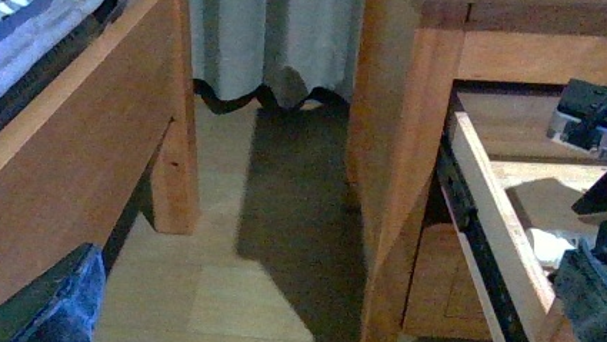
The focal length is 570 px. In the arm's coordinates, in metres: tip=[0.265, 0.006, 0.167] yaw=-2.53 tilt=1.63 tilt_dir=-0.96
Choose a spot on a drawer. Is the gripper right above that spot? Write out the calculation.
Drawer: pixel (487, 176)
Going straight down, the gripper lands: below the picture
Gap right in the picture: about 0.124 m
Gap up in the picture: about 0.224 m
Picture right, in the arm's axes = (cos(yaw), sin(yaw)) = (cos(-2.53), sin(-2.53)) = (-0.819, -0.574)
Picture up, in the arm's axes = (-sin(yaw), cos(yaw)) = (0.574, -0.819)
Move = gap right * picture right + gap up * picture up = 0.124 * (-0.819, -0.574) + 0.224 * (0.574, -0.819) = (0.027, -0.255) m
Target = tip + move = (0.265, 0.006) + (0.027, -0.255) = (0.292, -0.249) m
Length of the move = sqrt(0.027^2 + (-0.255)^2) = 0.256 m
Lined up (within 0.02 m)? 0.256 >= 0.02, so no
